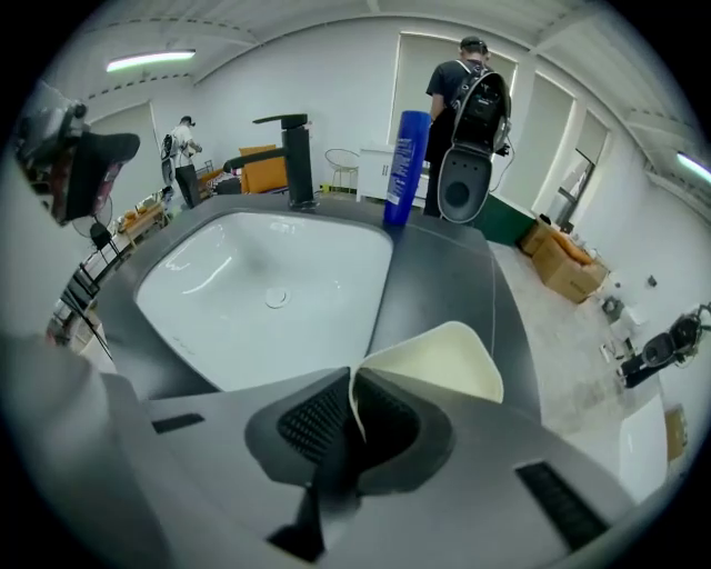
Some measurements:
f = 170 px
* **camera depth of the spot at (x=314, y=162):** 2357 mm
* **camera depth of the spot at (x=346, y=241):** 266 mm
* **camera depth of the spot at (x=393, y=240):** 262 mm
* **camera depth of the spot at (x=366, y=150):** 1733 mm
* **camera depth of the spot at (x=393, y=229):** 284 mm
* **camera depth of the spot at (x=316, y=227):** 277 mm
